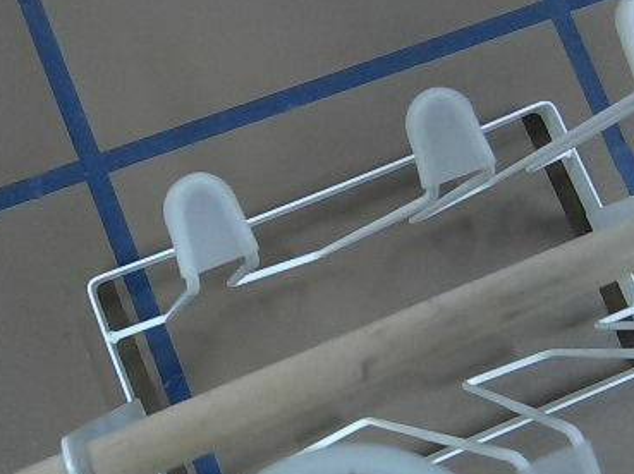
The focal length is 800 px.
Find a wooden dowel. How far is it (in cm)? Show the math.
Position in the image: (239, 411)
Edge pixels: (460, 286), (480, 335)
Span in pixels = √((480 - 460)² + (335 - 286)²) = 53 px
Real span ≈ 1.3 cm
Distance from the camera = focal length × real span / span in pixels = 800 × 1.3 / 53 = 19.6 cm
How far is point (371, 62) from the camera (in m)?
0.379
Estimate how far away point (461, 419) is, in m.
0.361
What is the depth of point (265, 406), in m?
0.183
